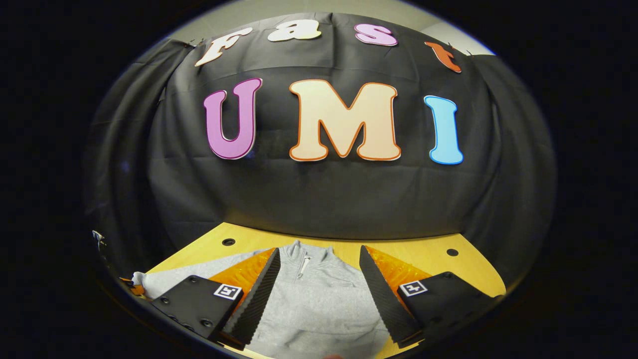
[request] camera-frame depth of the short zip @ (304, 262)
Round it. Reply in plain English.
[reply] In this image, the depth of the short zip @ (304, 262) is roughly 17 inches.
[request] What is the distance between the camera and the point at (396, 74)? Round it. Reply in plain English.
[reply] From the viewpoint of this photo, the point at (396, 74) is 17 inches away.
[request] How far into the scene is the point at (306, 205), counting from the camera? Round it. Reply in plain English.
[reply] From the viewpoint of this photo, the point at (306, 205) is 22 inches away.
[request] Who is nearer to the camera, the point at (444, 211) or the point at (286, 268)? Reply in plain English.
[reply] Comparing the point at (444, 211) with the point at (286, 268), the nearer to the camera is the point at (286, 268).
